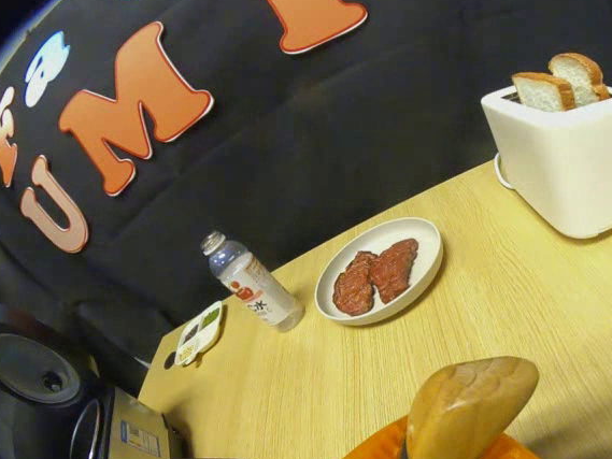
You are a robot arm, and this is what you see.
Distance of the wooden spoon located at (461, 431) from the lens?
It's roughly 2.9 inches from the lens.
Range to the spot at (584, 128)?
8.2 inches, roughly.
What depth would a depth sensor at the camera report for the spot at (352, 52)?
It's 21.1 inches away.
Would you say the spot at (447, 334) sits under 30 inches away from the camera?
Yes
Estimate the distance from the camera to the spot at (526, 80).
Looks like 11.2 inches.
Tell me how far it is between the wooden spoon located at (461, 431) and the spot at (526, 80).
Looks like 14.9 inches.
